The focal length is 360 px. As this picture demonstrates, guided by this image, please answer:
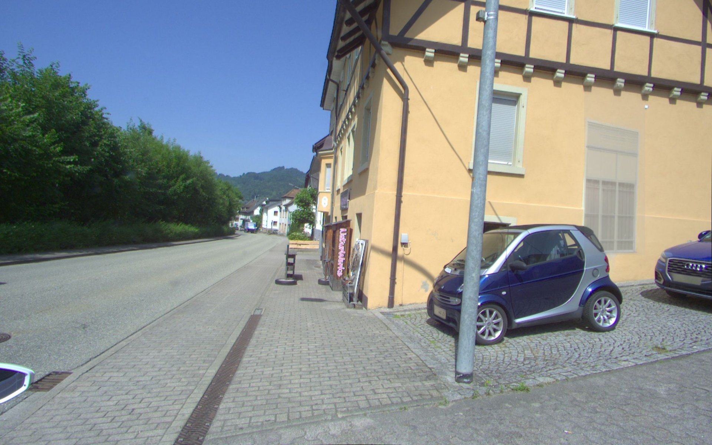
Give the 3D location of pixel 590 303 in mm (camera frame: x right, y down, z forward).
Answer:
(3313, 1006, 5163)

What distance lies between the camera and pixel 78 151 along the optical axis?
759 inches

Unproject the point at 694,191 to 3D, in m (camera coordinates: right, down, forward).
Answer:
(8.08, -0.87, 8.69)

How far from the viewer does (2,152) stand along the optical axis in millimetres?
14442

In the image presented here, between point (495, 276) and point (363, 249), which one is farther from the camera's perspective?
point (363, 249)

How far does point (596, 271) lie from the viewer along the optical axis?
521 centimetres

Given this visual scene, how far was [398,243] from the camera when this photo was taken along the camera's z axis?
7.50m

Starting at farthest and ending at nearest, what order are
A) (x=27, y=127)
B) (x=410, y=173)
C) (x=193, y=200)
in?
(x=193, y=200) > (x=27, y=127) > (x=410, y=173)

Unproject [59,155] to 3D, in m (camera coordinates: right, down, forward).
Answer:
(-13.50, -3.20, 16.52)

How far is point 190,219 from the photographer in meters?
43.8

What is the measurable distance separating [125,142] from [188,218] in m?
19.3

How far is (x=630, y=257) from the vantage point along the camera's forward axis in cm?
833

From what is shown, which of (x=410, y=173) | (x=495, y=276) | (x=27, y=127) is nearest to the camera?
(x=495, y=276)

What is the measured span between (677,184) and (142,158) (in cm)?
3417

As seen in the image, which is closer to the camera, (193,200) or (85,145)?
(85,145)

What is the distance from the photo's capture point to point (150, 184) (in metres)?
32.1

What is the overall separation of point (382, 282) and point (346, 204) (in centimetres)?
443

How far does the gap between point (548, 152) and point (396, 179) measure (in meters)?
3.49

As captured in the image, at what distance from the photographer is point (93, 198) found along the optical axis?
2304cm

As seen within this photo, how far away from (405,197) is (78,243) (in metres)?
18.3

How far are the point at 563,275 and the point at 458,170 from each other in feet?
10.7

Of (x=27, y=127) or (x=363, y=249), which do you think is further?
(x=27, y=127)

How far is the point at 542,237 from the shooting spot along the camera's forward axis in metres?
6.08
